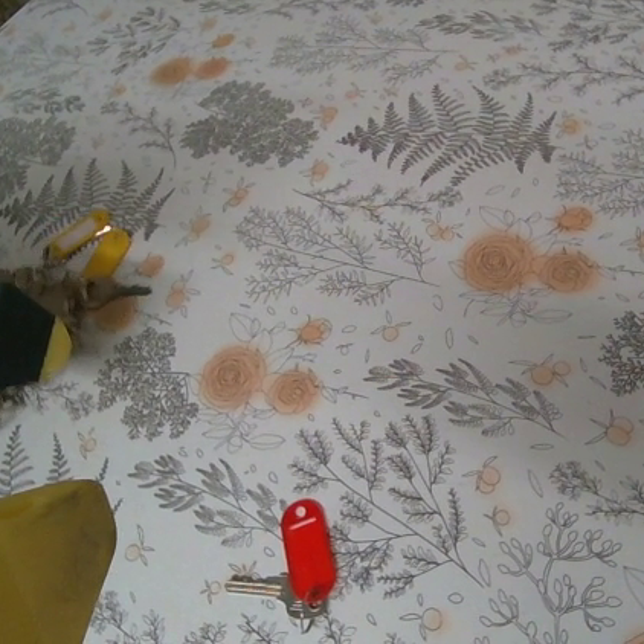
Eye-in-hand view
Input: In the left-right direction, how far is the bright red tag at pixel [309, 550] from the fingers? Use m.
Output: 0.045 left
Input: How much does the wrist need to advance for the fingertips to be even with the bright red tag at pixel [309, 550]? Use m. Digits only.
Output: 0.137
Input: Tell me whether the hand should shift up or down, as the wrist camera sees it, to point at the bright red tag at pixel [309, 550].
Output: down
